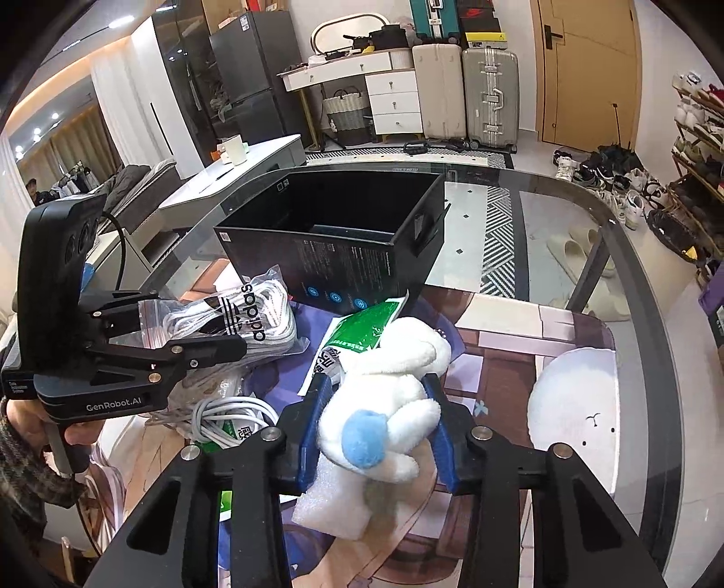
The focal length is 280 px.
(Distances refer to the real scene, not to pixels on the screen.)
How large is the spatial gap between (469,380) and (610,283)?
832 millimetres

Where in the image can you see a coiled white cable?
[231, 416]

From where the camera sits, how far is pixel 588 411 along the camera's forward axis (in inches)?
5.38

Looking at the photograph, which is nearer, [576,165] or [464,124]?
[576,165]

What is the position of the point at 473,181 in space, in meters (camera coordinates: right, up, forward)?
(0.158, 0.212, 0.392)

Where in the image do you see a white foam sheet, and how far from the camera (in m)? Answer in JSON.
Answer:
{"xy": [335, 502], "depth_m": 0.103}

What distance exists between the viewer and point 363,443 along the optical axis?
0.244 ft

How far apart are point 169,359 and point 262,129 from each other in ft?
8.12

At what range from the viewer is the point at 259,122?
5.838ft

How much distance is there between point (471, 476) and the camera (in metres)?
0.06

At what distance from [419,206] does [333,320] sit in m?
0.11

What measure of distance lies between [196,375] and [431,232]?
20.2cm

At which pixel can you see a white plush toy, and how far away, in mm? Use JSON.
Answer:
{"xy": [389, 385], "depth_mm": 101}

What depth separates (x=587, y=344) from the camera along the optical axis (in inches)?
6.54

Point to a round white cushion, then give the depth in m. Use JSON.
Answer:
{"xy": [575, 407], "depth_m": 0.141}

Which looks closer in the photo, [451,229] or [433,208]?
[433,208]

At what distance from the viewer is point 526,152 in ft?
4.78

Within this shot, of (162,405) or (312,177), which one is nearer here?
(162,405)

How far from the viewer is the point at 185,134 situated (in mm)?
1999

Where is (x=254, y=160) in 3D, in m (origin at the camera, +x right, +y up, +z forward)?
(-0.497, 0.628, 0.941)

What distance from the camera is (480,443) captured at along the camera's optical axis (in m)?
0.07

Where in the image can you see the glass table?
(543, 217)
